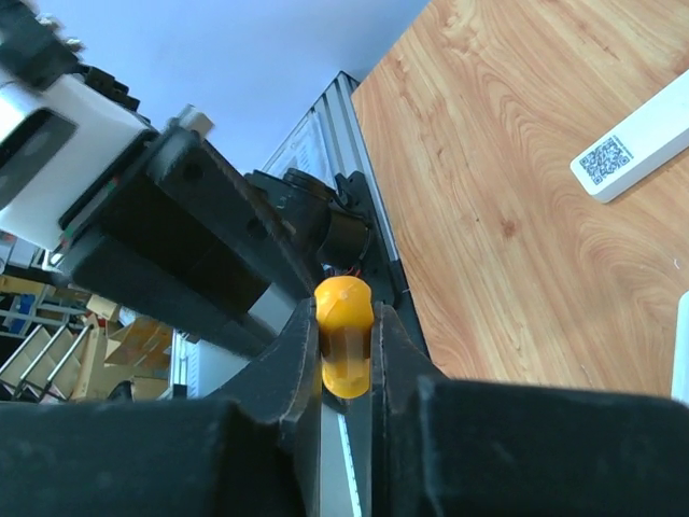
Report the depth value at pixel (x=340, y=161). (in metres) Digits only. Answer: 0.621
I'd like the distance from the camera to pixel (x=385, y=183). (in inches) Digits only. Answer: 21.0
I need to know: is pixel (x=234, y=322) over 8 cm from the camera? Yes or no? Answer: Yes.
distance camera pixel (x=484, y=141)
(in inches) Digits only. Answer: 17.0
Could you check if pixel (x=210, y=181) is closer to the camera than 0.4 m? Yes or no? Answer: Yes.
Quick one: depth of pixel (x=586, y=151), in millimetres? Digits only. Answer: 327
